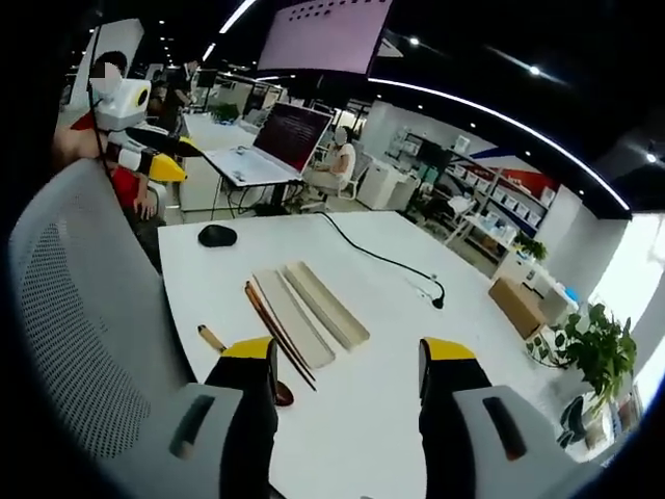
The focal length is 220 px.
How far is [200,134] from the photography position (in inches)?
58.86

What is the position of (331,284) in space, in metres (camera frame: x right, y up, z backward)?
(-0.028, -0.098, -0.511)

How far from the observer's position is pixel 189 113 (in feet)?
8.63

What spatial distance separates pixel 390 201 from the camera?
4.34 m

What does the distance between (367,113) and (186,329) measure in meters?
6.76

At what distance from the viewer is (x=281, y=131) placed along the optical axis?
0.78 metres

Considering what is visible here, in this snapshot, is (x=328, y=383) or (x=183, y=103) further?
(x=183, y=103)

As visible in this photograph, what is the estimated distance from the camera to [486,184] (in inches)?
178.75

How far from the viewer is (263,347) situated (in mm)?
91

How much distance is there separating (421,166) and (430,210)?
100.6 cm

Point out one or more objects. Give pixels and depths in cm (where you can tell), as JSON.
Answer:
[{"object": "spoon", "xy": [284, 395], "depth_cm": 23.5}, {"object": "black mouse", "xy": [216, 237], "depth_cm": 45.4}, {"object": "cardboard box", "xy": [517, 307], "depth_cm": 63.6}, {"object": "potted plant", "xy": [593, 349]}, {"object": "grey mesh chair", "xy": [83, 313]}, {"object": "white tabletop", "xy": [363, 313], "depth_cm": 46.3}]

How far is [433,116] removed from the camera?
5133mm

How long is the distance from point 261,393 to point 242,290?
14.46 inches

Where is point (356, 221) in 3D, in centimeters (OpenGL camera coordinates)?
(5.5, 8.7, -92.3)

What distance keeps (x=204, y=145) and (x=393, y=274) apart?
192.1 cm

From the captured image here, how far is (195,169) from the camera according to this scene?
1.65 meters

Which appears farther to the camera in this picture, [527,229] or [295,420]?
[527,229]

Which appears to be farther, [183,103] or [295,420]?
[183,103]
